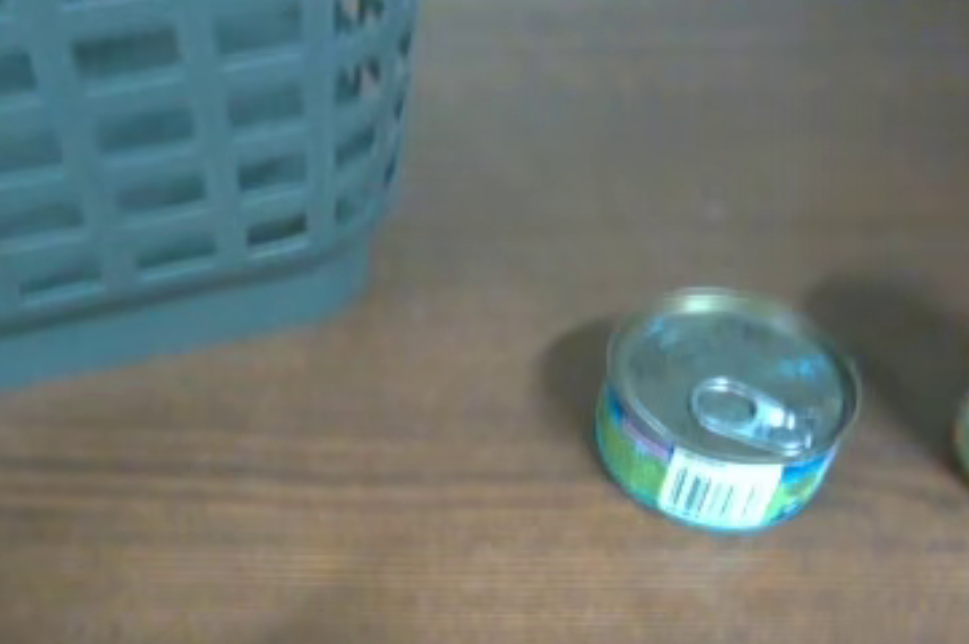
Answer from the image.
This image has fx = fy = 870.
**Question:** What depth would a depth sensor at the camera report for the can at x=731, y=390? No need to be exact.
**Answer:** About 26 cm.

**Question:** Can you estimate how wide the can at x=731, y=390 actually is? No need to be exact.
**Answer:** About 7 cm.

